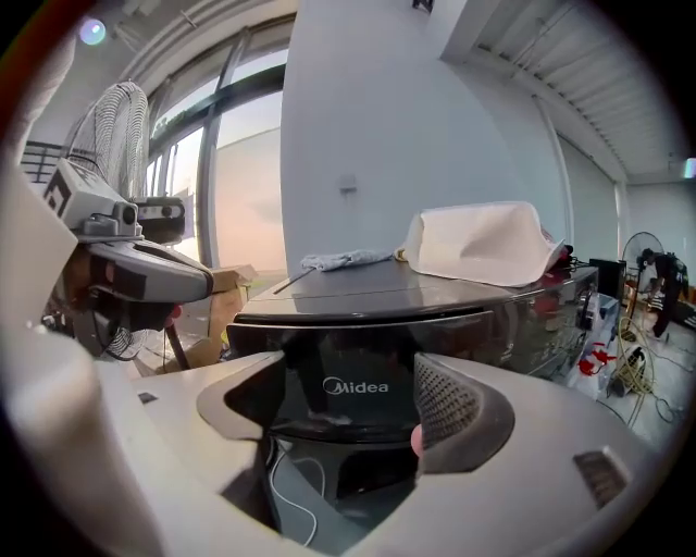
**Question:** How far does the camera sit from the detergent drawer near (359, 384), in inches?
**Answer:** Around 3.8 in.

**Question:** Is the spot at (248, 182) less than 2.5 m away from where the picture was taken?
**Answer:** Yes

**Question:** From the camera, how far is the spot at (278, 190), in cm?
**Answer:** Somewhere near 118.4 cm.

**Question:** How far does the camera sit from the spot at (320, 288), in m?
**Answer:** The spot at (320, 288) sits about 0.147 m away.

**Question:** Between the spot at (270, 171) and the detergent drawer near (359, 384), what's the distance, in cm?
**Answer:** Estimated: 155.8 cm.

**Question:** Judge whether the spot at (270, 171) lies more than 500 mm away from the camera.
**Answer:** Yes

